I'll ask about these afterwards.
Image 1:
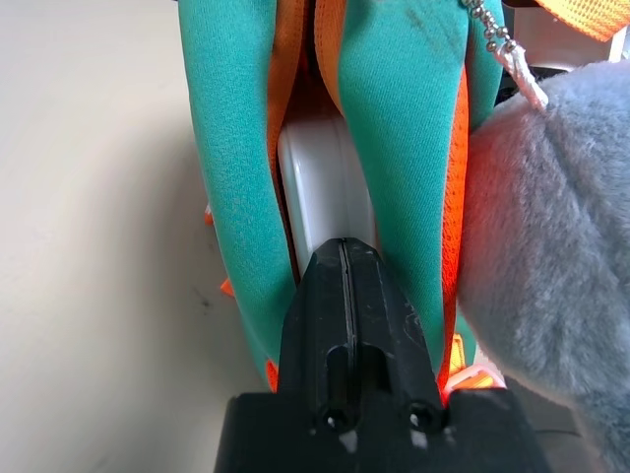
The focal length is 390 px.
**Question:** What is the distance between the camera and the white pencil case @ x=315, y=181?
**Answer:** 11.2 cm

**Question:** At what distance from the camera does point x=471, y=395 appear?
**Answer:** 6.3 cm

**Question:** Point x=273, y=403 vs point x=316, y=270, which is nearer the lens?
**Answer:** Point x=273, y=403

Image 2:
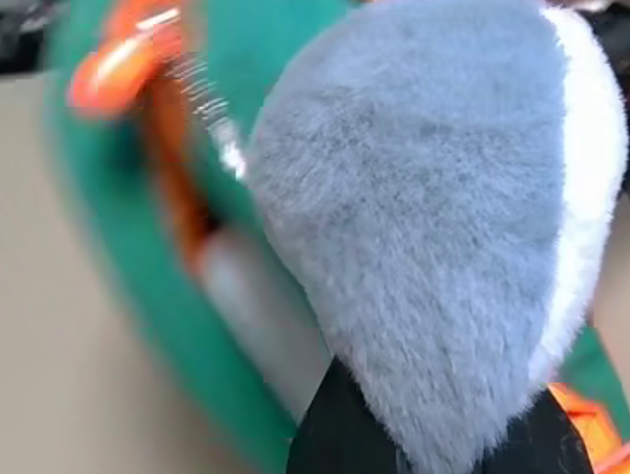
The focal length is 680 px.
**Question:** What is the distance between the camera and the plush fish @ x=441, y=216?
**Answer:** 10.6 cm

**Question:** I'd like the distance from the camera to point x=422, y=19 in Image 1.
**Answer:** 8.8 cm

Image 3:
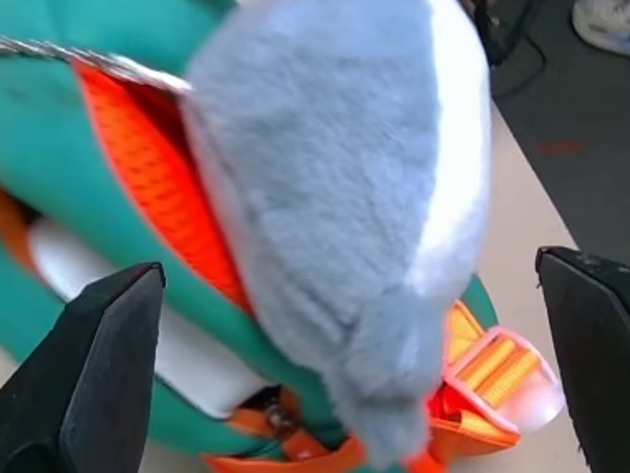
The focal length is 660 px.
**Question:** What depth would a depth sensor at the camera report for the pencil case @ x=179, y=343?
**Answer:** 18.8 cm

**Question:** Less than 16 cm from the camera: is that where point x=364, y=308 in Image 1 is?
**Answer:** Yes

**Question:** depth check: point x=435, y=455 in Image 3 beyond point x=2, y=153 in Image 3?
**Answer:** Yes

